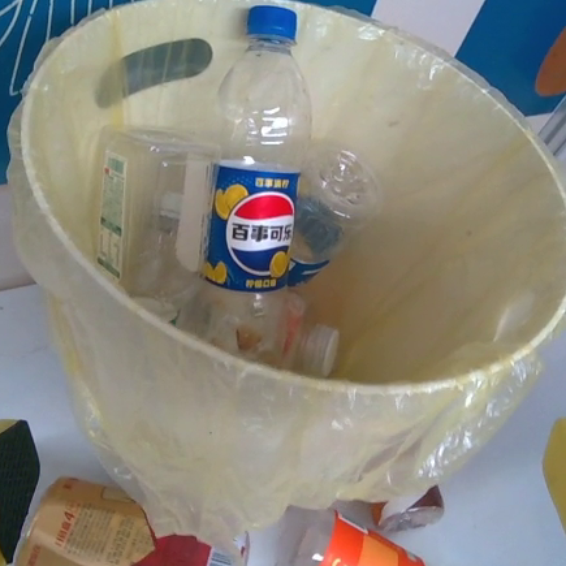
If someone pokes the right side of the oval handle cut-out from the camera's perspective, does it slide farther or closer with respect to the blue-capped cola bottle at pixel (256, 191)?
Answer:
farther
The arm nudges the blue-capped cola bottle at pixel (256, 191) directly toward the oval handle cut-out. In which image direction does the blue-capped cola bottle at pixel (256, 191) move, right or left?
Answer:
left
Sweeping a ruler's edge top-to-bottom across the picture, which object does it meet first, the blue-capped cola bottle at pixel (256, 191) or the oval handle cut-out?
Answer:
the oval handle cut-out
